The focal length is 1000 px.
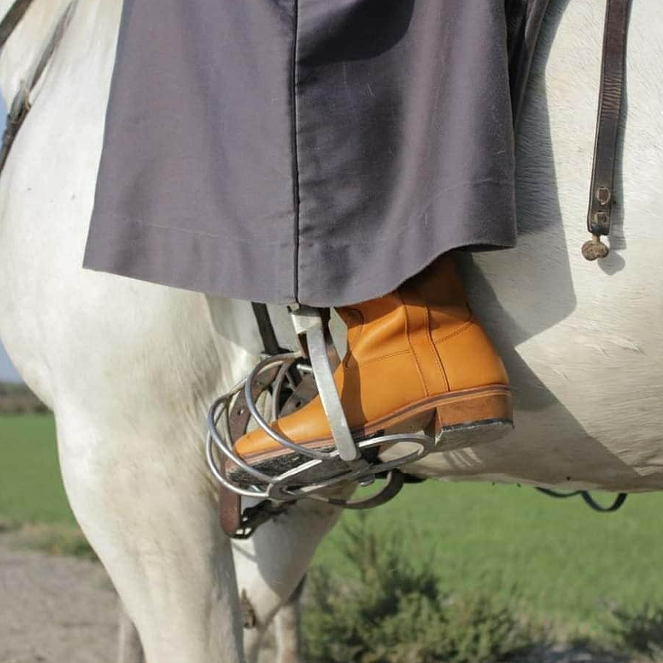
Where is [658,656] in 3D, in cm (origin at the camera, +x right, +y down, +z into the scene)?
(153, 151, 465)

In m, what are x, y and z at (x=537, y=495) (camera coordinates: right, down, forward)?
(2.37, 1.89, 11.46)

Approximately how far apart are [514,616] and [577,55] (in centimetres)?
429

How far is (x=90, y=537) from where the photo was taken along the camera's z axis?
200cm

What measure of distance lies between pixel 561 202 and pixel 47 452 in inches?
689

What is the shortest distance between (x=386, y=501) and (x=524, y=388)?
0.52 meters

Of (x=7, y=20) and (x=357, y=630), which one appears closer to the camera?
(x=7, y=20)

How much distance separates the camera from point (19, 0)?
2.30 meters

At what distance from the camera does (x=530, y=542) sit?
27.5 feet

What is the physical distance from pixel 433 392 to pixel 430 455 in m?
0.32

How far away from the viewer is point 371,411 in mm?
1546

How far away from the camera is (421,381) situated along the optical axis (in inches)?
60.3

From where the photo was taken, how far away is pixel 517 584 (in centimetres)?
536

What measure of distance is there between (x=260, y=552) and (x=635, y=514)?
25.9ft

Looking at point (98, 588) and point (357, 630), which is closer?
point (357, 630)

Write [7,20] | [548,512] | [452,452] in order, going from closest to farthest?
[452,452]
[7,20]
[548,512]

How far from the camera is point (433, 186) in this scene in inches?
58.0

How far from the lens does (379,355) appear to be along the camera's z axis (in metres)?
1.55

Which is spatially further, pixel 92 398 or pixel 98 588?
pixel 98 588

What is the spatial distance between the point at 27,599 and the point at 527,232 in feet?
18.8

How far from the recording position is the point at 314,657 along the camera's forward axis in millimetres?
4825

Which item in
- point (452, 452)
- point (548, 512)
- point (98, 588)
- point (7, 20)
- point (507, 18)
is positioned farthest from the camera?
point (548, 512)

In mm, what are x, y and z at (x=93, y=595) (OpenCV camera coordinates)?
(-1558, 1731, 6558)
